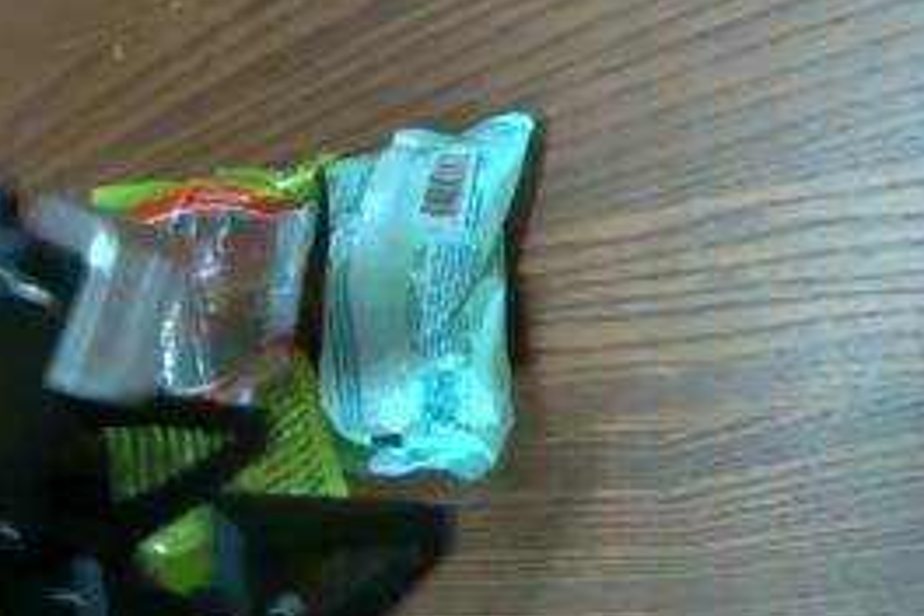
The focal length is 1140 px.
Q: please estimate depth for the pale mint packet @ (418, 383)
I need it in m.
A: I'd say 0.379 m.
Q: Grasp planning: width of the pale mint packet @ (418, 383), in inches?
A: Looks like 2.4 in.
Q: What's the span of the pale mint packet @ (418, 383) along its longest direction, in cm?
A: It comes to about 11.5 cm.
